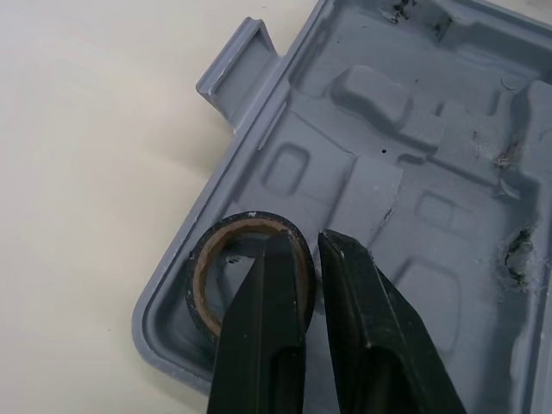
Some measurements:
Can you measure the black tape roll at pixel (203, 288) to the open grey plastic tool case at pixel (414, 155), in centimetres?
Looks like 9.9 centimetres.
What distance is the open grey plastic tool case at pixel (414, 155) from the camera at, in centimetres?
13.9 centimetres, roughly.
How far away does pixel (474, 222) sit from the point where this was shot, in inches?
It's roughly 5.1 inches from the lens.
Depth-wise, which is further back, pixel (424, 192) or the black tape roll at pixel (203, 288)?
Pixel (424, 192) is further away.
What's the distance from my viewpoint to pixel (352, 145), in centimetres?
The depth is 13.8 centimetres.
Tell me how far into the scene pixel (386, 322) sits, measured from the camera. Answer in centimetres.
Depth: 6.2 centimetres.
